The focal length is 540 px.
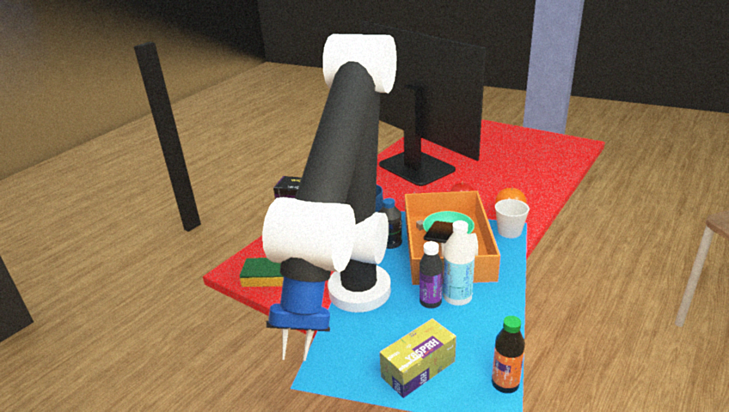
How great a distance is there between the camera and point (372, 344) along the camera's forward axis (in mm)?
1102

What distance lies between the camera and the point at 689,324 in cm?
196.5

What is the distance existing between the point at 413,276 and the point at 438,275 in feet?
0.376

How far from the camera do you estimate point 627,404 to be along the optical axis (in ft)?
5.538

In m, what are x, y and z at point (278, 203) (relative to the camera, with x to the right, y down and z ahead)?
(-0.140, -0.003, 0.867)

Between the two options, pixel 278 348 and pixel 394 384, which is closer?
pixel 394 384

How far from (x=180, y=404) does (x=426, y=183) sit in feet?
3.599

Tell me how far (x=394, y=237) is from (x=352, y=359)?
388 millimetres

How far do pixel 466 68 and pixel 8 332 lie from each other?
1.997 metres

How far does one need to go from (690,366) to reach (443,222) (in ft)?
3.609

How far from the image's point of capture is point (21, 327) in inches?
84.29

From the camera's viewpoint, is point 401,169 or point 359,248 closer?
point 359,248

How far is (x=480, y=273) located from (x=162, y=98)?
5.736 ft

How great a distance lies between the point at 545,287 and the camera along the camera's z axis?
218.5 centimetres

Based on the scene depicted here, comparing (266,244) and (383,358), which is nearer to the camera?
(266,244)

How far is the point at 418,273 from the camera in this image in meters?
1.240

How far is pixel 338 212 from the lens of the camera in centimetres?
83.4

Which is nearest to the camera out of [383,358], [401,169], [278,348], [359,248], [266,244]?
[266,244]

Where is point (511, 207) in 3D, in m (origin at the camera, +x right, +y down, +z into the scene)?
(0.390, 0.003, 1.425)

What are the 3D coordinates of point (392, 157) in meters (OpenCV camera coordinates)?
(0.095, -0.166, 1.826)

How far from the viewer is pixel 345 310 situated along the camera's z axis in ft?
3.902

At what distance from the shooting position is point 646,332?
6.379 feet

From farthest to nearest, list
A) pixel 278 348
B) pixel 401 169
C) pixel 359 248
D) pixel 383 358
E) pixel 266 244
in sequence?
1. pixel 278 348
2. pixel 401 169
3. pixel 359 248
4. pixel 383 358
5. pixel 266 244
